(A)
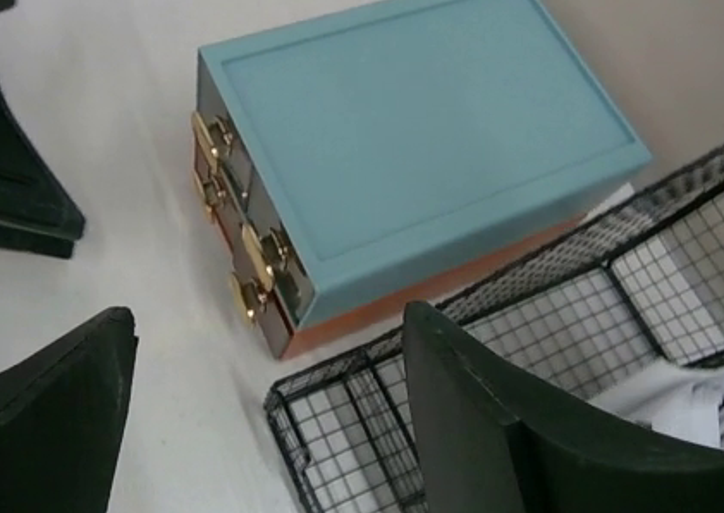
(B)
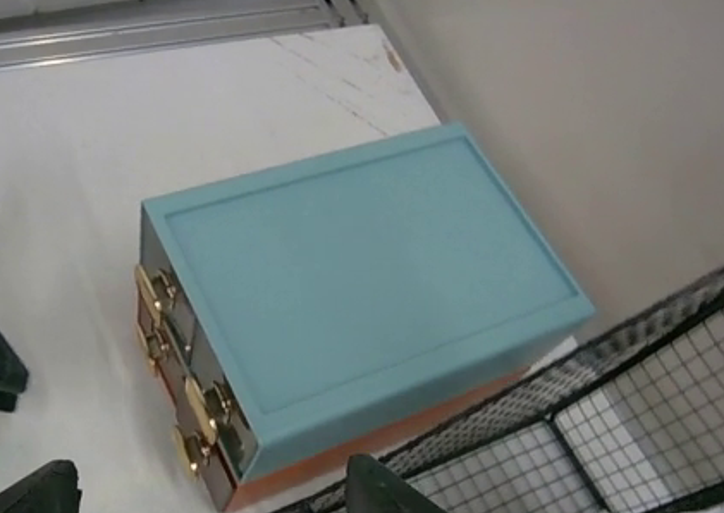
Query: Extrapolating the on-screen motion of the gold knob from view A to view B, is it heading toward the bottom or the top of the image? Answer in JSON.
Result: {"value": "the bottom"}
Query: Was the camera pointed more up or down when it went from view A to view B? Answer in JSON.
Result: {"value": "up"}
